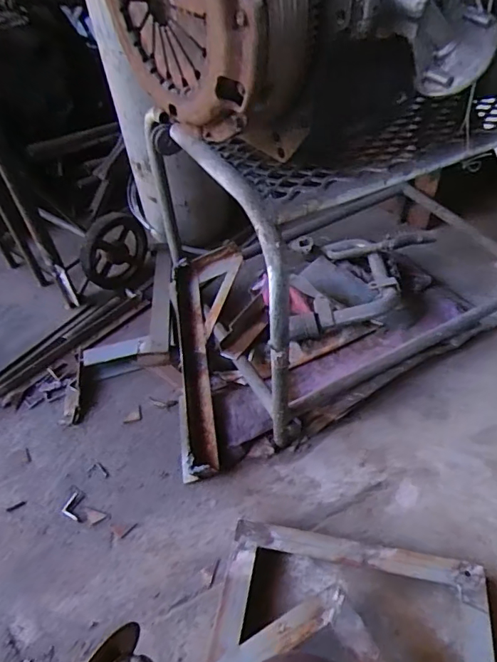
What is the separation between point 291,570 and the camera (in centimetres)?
75.3

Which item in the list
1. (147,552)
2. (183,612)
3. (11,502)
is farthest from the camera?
(11,502)

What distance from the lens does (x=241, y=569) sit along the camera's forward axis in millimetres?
728

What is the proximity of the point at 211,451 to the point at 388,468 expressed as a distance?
0.31 m

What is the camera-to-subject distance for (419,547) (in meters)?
0.78

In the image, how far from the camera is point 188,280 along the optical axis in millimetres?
1041

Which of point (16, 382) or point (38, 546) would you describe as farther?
point (16, 382)

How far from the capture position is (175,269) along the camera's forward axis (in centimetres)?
106.0

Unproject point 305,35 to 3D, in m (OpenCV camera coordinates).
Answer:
(0.067, -0.351, 0.582)

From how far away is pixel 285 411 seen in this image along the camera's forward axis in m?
0.82

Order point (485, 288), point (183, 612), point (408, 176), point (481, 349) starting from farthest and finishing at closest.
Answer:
1. point (485, 288)
2. point (481, 349)
3. point (183, 612)
4. point (408, 176)

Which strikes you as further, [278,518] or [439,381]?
[439,381]

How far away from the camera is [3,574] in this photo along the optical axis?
32.32 inches

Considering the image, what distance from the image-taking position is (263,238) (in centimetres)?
58.5

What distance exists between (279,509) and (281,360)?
286mm

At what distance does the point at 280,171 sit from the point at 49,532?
713 mm

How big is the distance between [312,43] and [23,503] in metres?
0.89

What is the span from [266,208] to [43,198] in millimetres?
706

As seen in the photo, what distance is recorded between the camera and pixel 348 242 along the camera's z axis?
1162mm

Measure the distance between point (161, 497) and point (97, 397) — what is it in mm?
269

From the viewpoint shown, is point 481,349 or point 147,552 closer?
point 147,552

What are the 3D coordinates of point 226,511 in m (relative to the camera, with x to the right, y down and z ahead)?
(-0.038, 0.309, 0.842)

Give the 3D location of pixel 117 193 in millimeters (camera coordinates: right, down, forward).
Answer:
(-401, -423, 1509)
